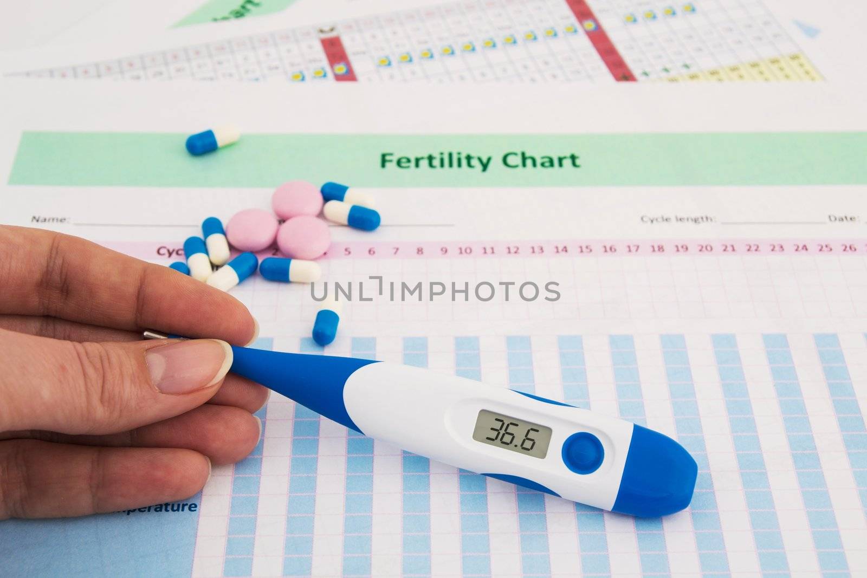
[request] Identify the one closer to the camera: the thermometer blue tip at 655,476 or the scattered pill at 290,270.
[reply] I'd say the thermometer blue tip.
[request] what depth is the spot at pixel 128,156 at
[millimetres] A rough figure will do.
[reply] About 295mm from the camera.
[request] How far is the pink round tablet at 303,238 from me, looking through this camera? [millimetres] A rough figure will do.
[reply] Estimated at 274mm.
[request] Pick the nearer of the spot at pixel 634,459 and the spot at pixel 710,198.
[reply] The spot at pixel 634,459 is closest.
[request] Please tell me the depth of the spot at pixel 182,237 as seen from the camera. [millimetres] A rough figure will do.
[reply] Approximately 279mm.
